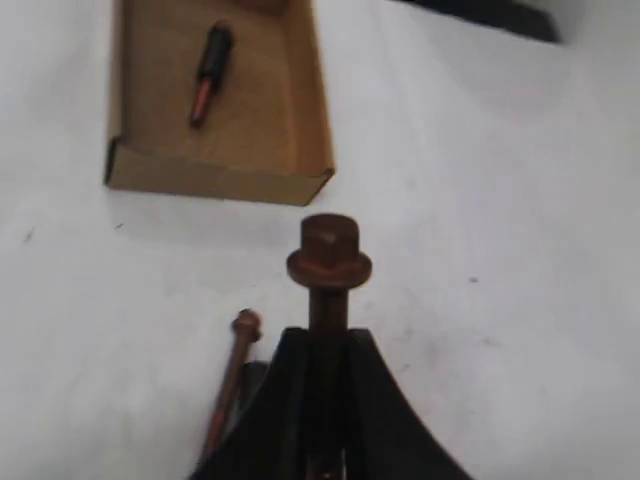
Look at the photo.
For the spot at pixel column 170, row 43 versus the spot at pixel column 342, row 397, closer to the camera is the spot at pixel column 342, row 397.
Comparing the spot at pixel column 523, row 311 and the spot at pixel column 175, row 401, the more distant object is the spot at pixel column 523, row 311.
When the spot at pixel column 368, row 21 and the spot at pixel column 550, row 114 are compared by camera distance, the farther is the spot at pixel column 550, row 114.
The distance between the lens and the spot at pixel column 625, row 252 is 459 mm.
